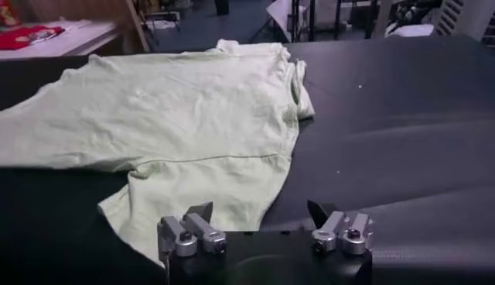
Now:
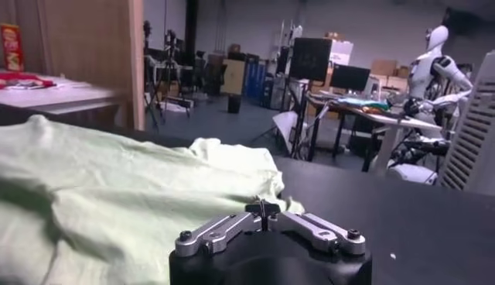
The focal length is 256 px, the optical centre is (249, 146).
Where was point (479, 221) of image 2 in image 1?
[429, 53]
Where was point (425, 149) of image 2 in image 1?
[421, 5]
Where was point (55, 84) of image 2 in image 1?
[64, 29]
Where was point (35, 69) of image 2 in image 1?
[25, 19]
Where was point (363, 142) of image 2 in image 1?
[363, 13]
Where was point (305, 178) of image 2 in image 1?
[302, 54]
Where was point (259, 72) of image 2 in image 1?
out of view
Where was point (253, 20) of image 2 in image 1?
out of view
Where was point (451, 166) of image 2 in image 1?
[443, 16]
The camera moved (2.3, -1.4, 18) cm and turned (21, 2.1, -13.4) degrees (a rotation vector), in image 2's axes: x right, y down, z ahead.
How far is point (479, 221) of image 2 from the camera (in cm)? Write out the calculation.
In image 1: (429, 53)
Lens distortion: small
With the camera's turn undone = (429, 53) rotated by (-21, -2.1, 13.4) degrees = (415, 191)
Disparity in x = 415 - 479 = -64 px
Pixels from centre = 415 - 249 = 166 px
Depth = (focal length × move right - pixels from centre × move ahead) / disparity = (256 × 2.3 - 166 × 18) / (-64) = (588.8 - 2988) / (-64) = -2399.2 / (-64) = 37.5 cm
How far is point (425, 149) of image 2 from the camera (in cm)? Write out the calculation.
In image 1: (421, 5)
Lens distortion: small
With the camera's turn undone = (421, 5) rotated by (-21, -2.1, 13.4) degrees = (407, 148)
Disparity in x = 407 - 425 = -18 px
Pixels from centre = 407 - 249 = 158 px
Depth = (focal length × move right - pixels from centre × move ahead) / disparity = (256 × 2.3 - 158 × 18) / (-18) = (588.8 - 2844) / (-18) = -2255.2 / (-18) = 125.3 cm
